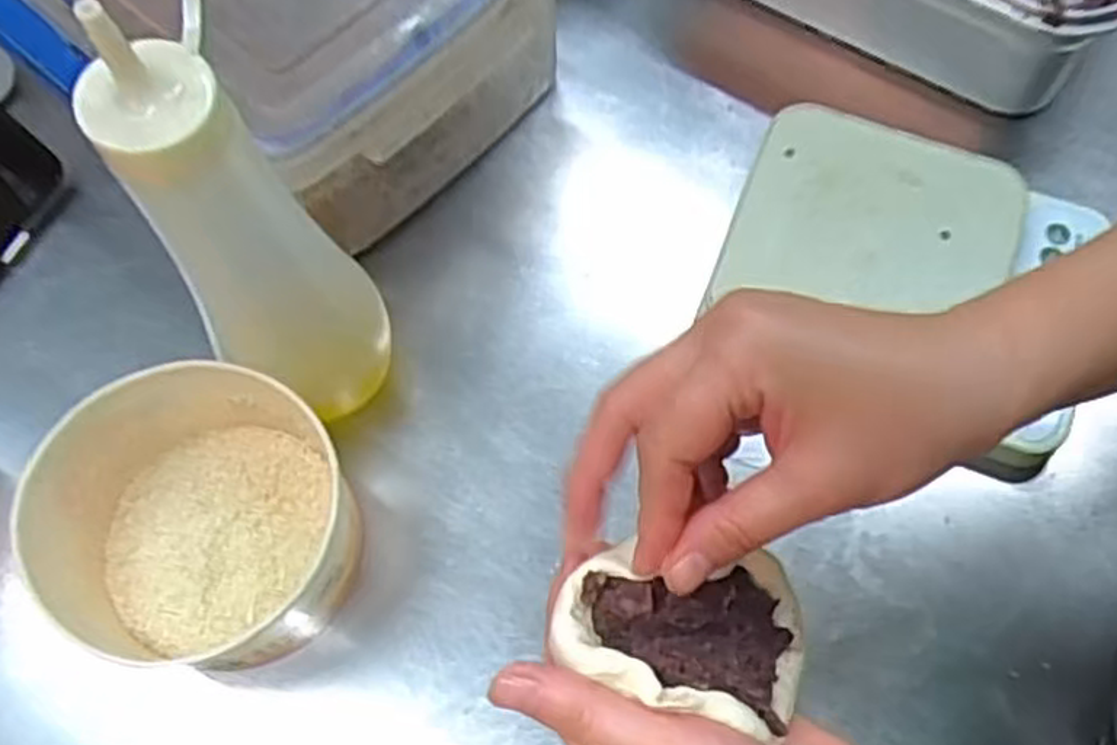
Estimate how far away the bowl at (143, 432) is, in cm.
44.4
